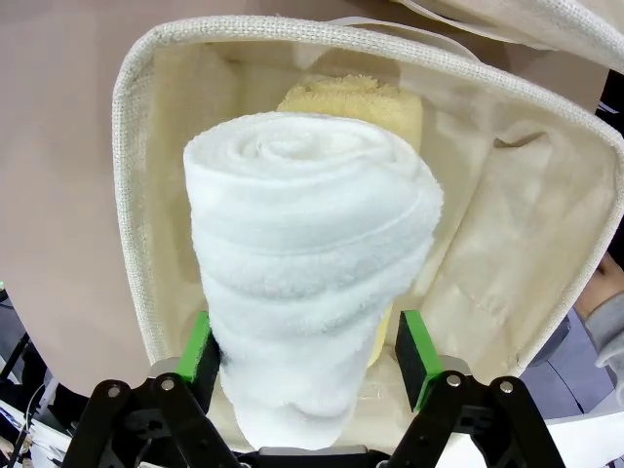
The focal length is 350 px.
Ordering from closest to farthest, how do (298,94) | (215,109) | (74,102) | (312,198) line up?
1. (312,198)
2. (298,94)
3. (215,109)
4. (74,102)

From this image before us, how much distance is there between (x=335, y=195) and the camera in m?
0.087

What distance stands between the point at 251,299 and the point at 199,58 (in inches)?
5.07

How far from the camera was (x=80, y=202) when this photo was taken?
266 mm

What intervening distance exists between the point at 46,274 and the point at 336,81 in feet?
1.201

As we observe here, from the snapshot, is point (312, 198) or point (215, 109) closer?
point (312, 198)

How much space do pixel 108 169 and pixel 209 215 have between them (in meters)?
0.213

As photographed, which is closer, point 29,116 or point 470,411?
point 470,411

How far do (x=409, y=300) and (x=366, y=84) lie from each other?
0.199 meters

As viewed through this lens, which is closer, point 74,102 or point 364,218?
point 364,218

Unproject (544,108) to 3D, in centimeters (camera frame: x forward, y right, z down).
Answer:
(9.9, 8.1, -4.6)

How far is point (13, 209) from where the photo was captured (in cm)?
27.1

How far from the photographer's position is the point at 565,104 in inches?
3.80

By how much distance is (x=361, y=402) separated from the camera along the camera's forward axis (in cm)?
29.1

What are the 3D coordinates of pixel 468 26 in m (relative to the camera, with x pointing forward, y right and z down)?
(0.139, 0.076, -0.104)

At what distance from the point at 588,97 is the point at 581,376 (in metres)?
1.925

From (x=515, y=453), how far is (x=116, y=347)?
0.436 metres

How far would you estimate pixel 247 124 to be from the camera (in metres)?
0.108

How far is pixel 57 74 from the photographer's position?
202 mm

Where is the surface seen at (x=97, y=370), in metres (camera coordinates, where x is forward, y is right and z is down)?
(0.419, -0.310, 0.187)

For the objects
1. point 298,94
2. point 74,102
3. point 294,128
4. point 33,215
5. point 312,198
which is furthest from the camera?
point 33,215

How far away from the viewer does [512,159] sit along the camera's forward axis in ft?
0.681

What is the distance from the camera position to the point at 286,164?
92 mm
